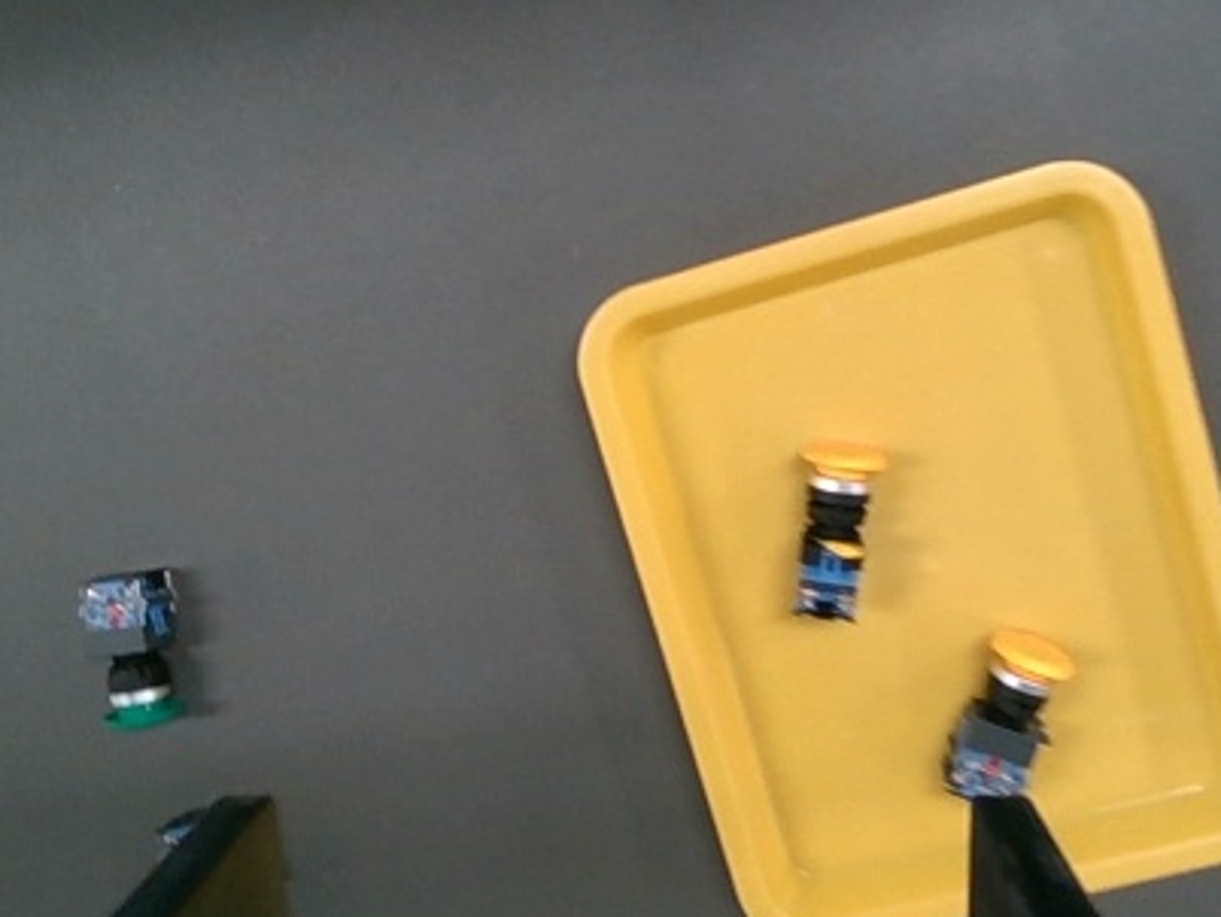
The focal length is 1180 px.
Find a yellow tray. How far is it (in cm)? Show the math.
Position in the image: (985, 329)
Opposite edges: (660, 640), (1218, 491)
Apparent span = sqrt((1218 - 660)^2 + (640 - 491)^2) = 578 px
Actual span: about 26.8 cm
Depth = focal length * actual span / apparent span = 1180 * 26.8 / 578 = 54.7 cm
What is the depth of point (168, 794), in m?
0.635
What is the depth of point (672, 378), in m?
0.574
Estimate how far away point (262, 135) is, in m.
0.587
